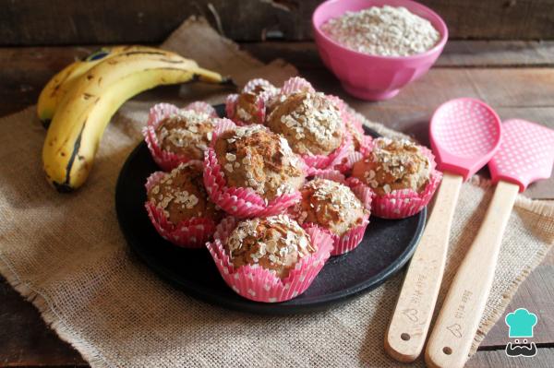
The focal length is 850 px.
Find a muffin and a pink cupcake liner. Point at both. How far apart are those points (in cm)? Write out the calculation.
Muffin: pixel (269, 256), depth ≈ 53.7 cm
Pink cupcake liner: pixel (265, 278), depth ≈ 53.2 cm
Gap in the image plane ≈ 1.3 cm
Depth gap = 53.7 - 53.2 = 0.5 cm
Total distance = √(gap in the image plane² + depth gap²) = √(1.3² + 0.5²) = 1.4 cm
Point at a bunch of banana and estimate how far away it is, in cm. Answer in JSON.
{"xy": [101, 101], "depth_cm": 67.7}
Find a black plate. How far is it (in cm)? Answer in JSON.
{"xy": [207, 278], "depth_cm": 56.4}
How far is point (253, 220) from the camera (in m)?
0.556
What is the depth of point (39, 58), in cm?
82.5
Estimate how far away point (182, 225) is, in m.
0.571
